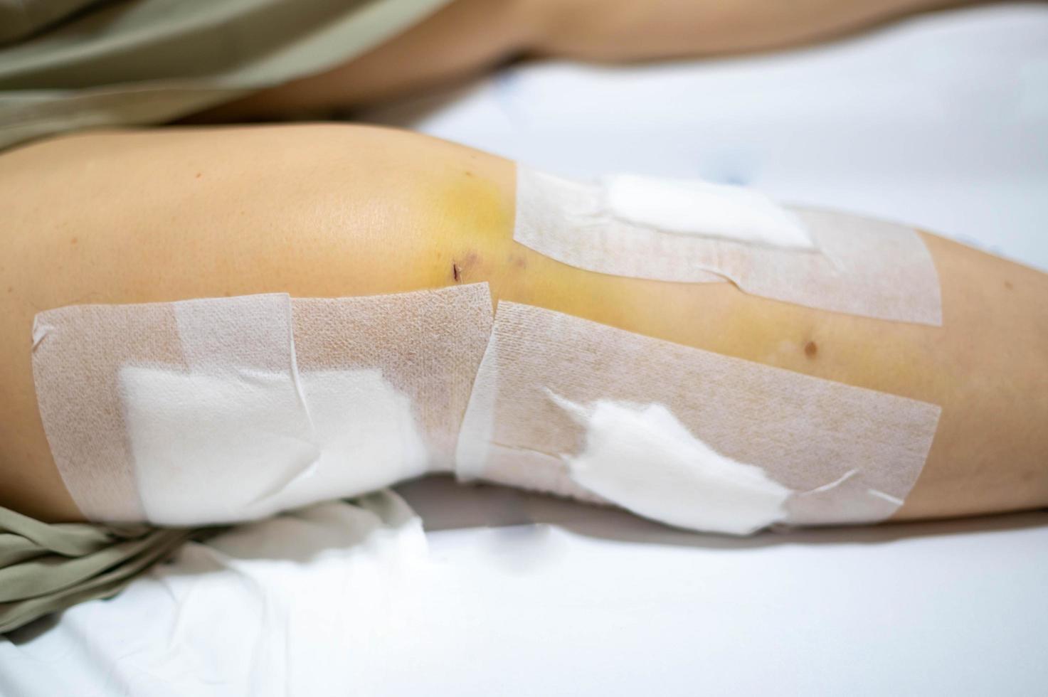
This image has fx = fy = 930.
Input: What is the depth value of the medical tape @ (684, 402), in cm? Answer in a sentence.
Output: The estimated depth of the medical tape @ (684, 402) from the camera is 38.5 centimeters.
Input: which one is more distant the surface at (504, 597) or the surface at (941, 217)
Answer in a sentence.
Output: Seen from the camera, of the surface at (504, 597) and the surface at (941, 217) the further one is the surface at (941, 217).
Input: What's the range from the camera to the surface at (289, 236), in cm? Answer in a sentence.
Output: The surface at (289, 236) sits 37.2 centimeters from the camera.
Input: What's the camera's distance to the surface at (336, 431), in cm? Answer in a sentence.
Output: From the viewpoint of this photo, the surface at (336, 431) is 38.3 centimeters away.
